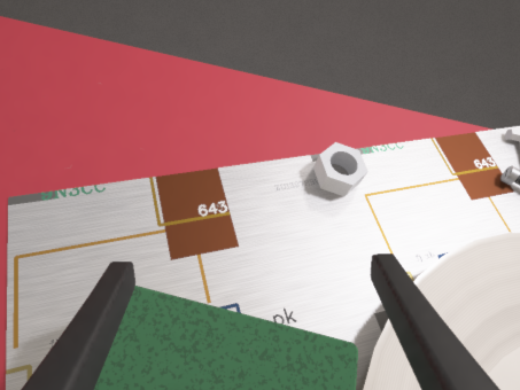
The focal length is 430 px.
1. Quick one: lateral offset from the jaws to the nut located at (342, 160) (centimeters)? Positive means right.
5.5
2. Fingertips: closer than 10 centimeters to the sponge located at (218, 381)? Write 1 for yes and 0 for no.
1
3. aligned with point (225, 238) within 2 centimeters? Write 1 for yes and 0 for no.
0
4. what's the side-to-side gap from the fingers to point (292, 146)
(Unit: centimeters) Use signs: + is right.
2.6
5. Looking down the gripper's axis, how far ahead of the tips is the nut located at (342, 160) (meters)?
0.140
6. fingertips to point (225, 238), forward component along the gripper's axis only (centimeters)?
9.6
